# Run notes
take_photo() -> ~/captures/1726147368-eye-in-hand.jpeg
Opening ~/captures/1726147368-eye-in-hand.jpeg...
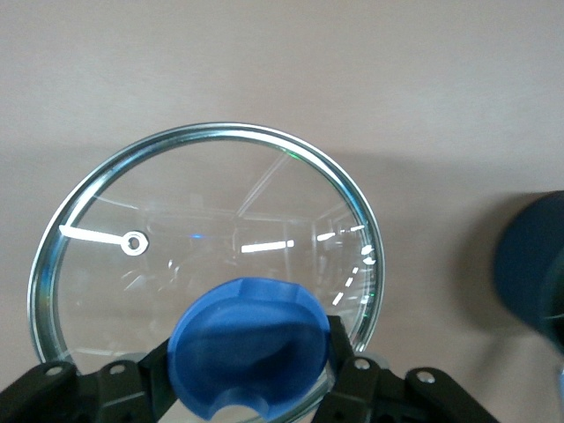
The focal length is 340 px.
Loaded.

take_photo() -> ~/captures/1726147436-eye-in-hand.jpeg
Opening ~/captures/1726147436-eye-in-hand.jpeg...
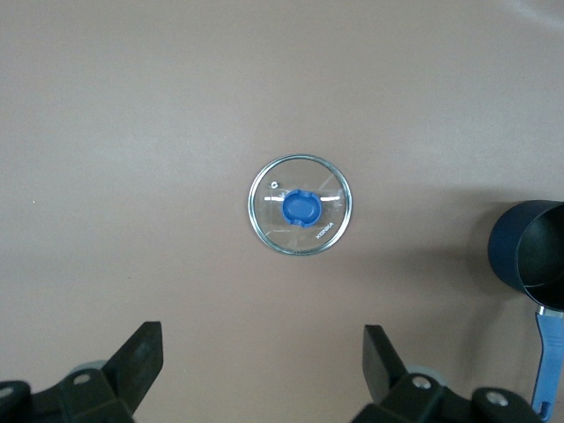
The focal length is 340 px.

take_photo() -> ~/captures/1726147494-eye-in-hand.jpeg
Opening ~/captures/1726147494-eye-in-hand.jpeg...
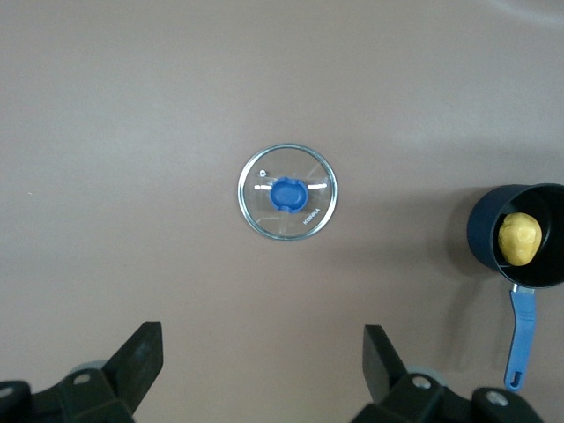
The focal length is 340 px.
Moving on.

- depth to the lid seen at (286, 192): 54.1 centimetres
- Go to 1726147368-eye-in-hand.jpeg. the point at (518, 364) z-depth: 41.1 centimetres
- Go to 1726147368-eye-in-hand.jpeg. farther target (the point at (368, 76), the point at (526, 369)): the point at (526, 369)
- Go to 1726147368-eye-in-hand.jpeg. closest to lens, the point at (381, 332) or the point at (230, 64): the point at (230, 64)
